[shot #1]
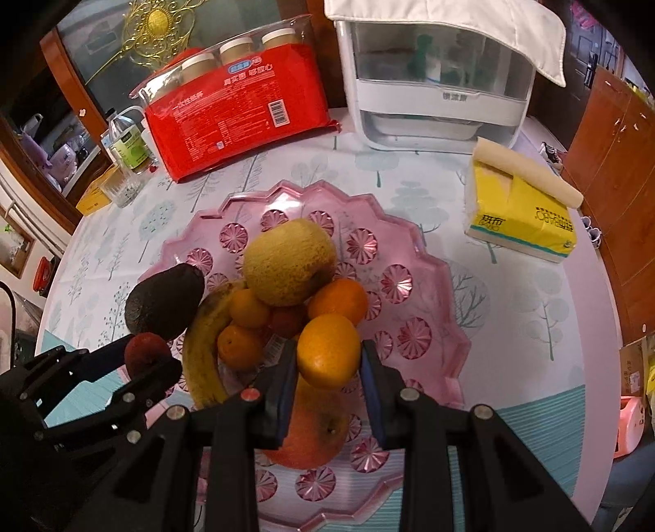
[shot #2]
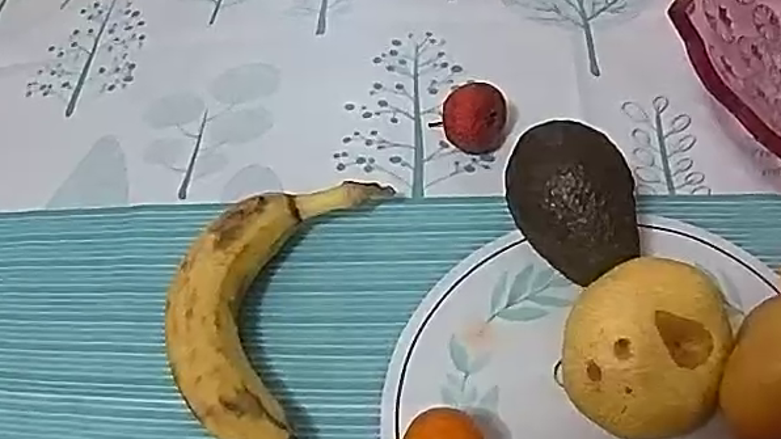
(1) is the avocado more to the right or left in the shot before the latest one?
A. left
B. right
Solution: A.
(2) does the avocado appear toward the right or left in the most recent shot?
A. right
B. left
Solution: A.
